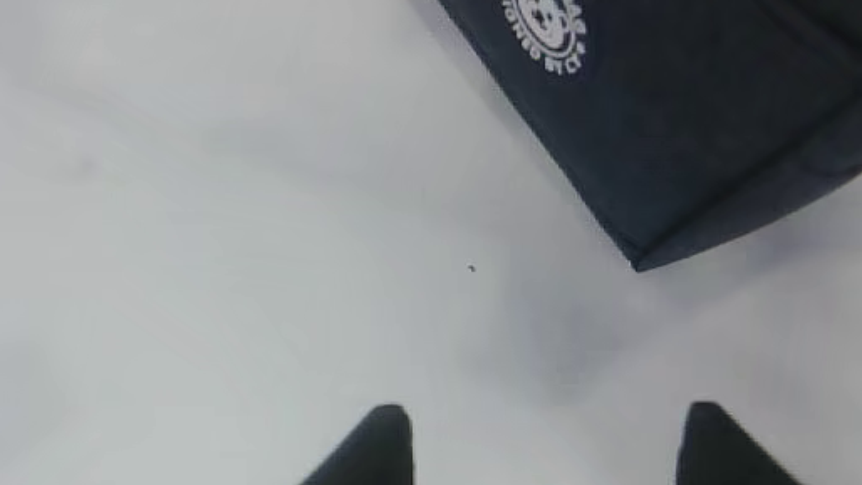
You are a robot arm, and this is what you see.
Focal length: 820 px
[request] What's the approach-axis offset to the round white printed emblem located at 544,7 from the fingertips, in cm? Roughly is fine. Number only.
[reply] 10
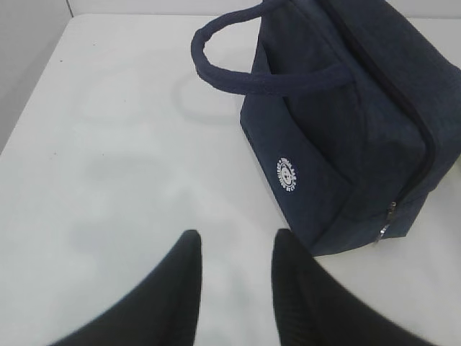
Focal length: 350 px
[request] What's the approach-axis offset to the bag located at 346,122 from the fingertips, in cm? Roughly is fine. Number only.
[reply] 16
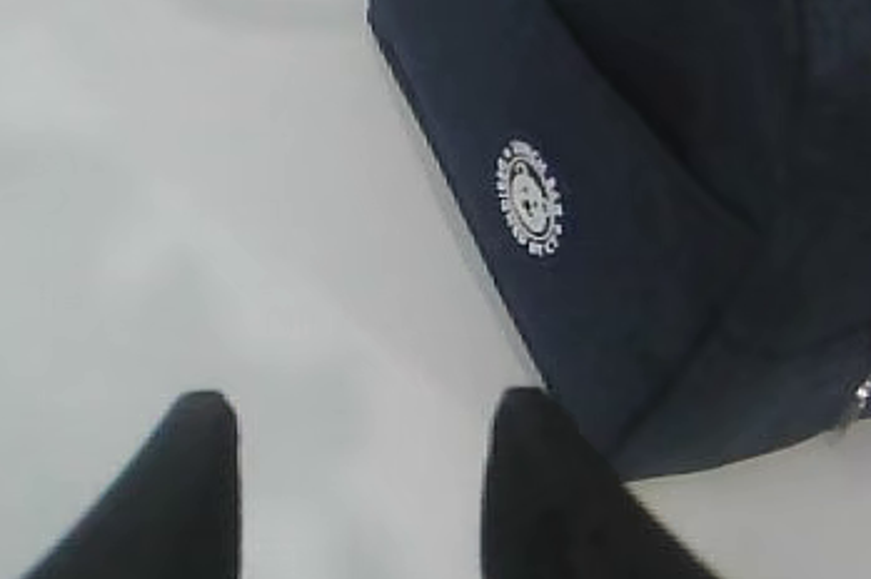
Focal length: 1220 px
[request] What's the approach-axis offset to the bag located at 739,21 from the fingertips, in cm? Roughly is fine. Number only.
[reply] 16
